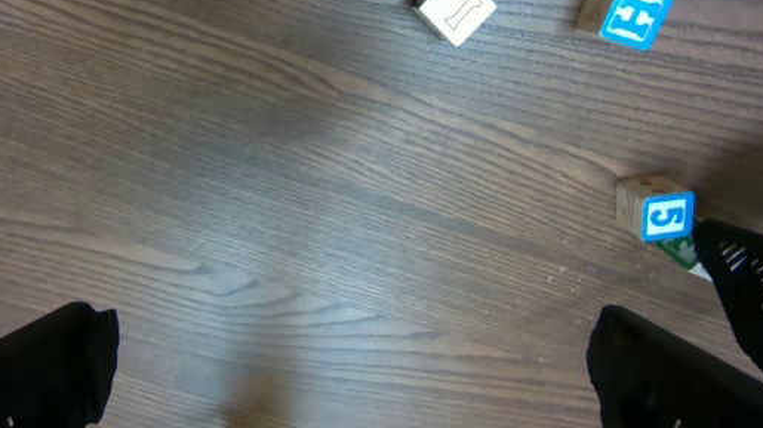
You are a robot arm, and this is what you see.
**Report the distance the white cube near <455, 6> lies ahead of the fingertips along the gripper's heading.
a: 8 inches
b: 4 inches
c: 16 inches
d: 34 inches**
a

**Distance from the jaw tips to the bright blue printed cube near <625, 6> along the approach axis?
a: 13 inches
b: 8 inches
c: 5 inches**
b

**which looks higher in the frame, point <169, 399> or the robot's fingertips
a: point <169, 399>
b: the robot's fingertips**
b

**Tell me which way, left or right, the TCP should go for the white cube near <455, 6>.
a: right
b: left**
a

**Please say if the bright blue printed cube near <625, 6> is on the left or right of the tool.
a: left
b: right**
b

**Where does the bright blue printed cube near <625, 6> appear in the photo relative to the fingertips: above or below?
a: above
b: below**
a

